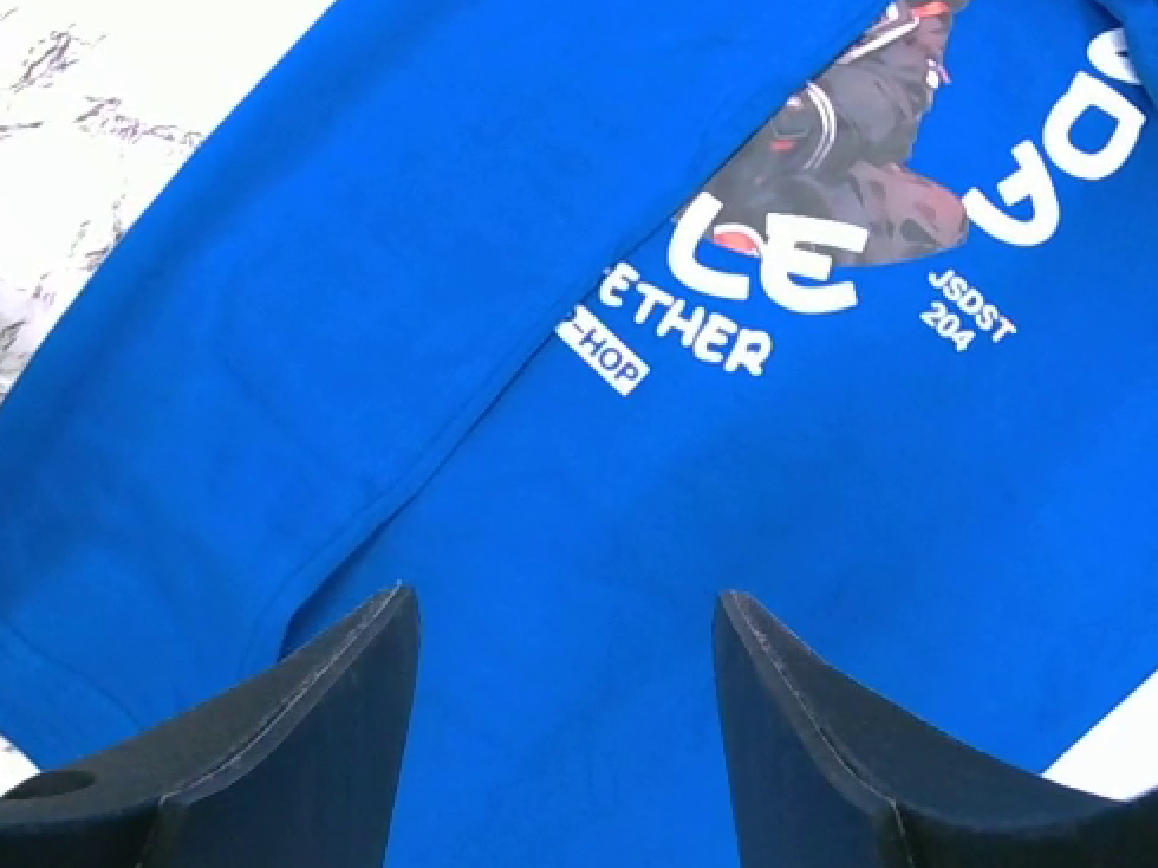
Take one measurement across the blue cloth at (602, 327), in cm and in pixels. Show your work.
Actual size ≈ 33.1 cm
Opposite edges: (294, 55), (1072, 742)
Size in the image = √((1072 − 294)² + (742 − 55)²) = 1038 px
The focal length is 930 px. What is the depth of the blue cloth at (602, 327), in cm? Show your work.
Depth = focal length × actual size / size in the image = 930 × 33.1 / 1038 = 29.7 cm
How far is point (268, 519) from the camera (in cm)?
30.0
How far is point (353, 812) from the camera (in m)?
0.110
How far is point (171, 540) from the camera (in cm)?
30.3
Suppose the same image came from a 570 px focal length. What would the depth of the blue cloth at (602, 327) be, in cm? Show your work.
Depth = focal length × actual size / size in the image = 570 × 33.1 / 1038 = 18.2 cm
